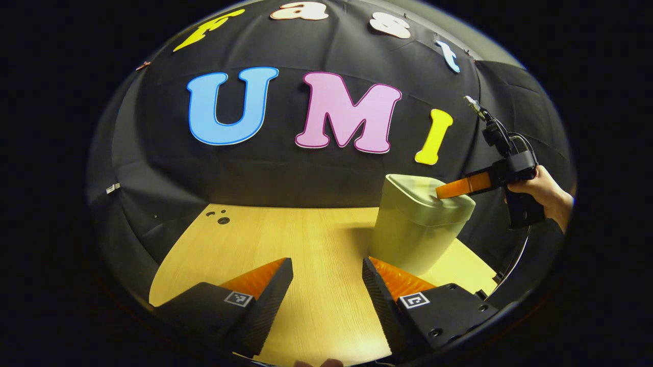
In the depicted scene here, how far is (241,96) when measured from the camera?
380mm

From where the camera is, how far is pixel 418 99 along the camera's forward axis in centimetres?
49.1

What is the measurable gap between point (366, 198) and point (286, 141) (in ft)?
1.353

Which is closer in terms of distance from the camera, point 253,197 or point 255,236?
point 255,236

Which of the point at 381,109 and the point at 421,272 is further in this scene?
the point at 381,109

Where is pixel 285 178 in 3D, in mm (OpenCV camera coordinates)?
(-153, -44, 579)

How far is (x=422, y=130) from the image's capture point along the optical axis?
0.562 m

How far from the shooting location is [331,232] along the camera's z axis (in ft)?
1.831

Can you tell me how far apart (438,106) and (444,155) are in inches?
10.70

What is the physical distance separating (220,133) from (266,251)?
446 millimetres

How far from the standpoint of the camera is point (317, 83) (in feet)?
1.369

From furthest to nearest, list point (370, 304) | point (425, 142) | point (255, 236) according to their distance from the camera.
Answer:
point (425, 142) > point (255, 236) > point (370, 304)

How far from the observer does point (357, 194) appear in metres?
0.670

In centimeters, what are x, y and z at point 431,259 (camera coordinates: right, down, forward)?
(26.6, 20.3, 32.0)

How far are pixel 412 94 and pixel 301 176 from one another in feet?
1.897

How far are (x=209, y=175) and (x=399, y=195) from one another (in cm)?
63.4

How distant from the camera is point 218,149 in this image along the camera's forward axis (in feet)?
1.506

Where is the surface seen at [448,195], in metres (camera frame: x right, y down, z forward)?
(0.221, 0.014, 0.242)

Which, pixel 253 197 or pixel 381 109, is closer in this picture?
pixel 381 109

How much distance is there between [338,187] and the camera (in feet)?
2.086

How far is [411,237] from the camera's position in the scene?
284 mm

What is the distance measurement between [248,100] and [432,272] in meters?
0.836

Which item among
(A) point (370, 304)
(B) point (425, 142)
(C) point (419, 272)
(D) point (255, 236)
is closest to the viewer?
(A) point (370, 304)
